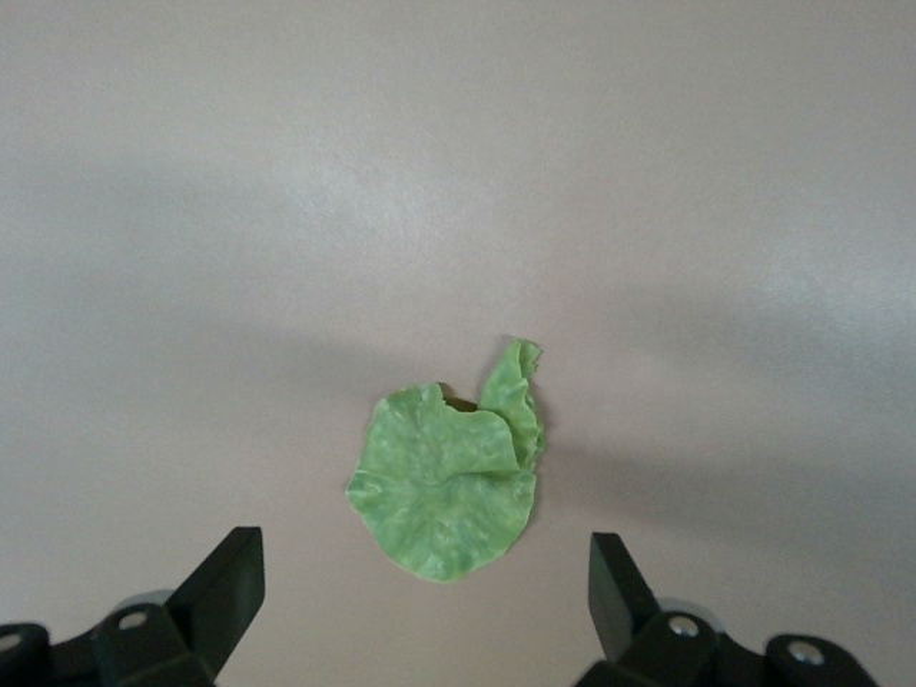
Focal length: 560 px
How much do the fingers need to go left or right to get in line with the lettuce at (452, 478)?
Answer:
0.5 cm to the right
How far forward along the gripper's axis does the lettuce at (452, 478) sit relative to the gripper's fingertips?
A) 14.6 cm B) 7.5 cm
Answer:
A
